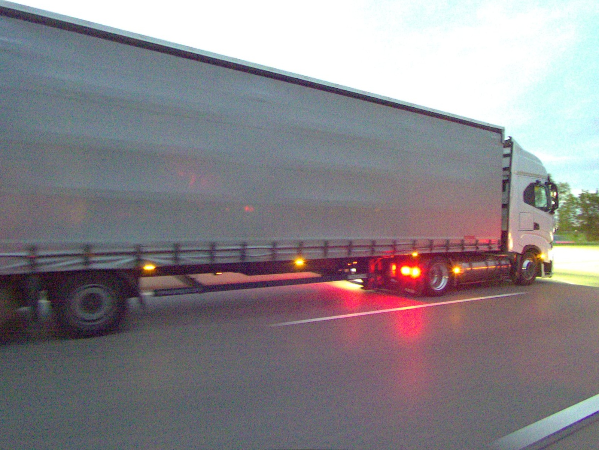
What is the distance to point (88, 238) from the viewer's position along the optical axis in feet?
16.0

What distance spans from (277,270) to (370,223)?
2070 mm

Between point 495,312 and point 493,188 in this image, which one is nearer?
point 495,312

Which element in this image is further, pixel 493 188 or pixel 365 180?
pixel 493 188

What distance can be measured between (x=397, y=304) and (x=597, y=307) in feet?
13.2

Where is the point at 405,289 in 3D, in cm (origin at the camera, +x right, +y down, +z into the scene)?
(228, 133, 785)

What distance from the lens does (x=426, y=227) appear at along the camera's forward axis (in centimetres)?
788

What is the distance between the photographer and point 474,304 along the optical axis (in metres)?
7.37

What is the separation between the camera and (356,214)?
23.0 feet

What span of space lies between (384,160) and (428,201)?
4.82 ft

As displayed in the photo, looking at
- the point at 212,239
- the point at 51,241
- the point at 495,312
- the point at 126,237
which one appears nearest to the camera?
the point at 51,241

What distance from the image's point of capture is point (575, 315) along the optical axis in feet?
21.4

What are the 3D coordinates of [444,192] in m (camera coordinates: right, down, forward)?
(3.28, -0.71, 8.25)

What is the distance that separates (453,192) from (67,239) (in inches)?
295

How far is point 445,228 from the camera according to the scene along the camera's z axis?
822cm

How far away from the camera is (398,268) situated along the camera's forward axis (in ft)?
24.7

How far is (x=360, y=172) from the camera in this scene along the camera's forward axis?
7.05 metres

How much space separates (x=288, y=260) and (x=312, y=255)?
1.83 ft

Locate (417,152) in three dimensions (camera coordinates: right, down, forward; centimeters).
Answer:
(251, -146, 774)

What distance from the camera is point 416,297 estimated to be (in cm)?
815

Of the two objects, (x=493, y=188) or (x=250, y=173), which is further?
(x=493, y=188)

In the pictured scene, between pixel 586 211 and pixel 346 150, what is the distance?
77980mm

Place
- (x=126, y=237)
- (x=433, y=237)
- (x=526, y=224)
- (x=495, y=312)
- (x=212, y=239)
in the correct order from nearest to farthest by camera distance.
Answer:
(x=126, y=237) < (x=212, y=239) < (x=495, y=312) < (x=433, y=237) < (x=526, y=224)
